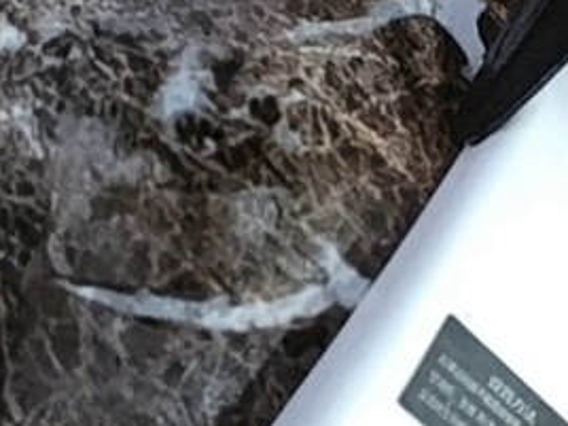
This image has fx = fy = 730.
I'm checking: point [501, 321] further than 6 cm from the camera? Yes.
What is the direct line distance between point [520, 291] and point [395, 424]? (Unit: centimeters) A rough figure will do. 3 cm.
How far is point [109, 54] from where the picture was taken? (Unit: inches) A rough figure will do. 5 in.
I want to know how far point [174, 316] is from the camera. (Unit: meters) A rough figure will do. 0.11 m.
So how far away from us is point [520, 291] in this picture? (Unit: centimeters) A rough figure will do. 12 cm.
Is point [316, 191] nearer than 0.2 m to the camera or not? Yes.
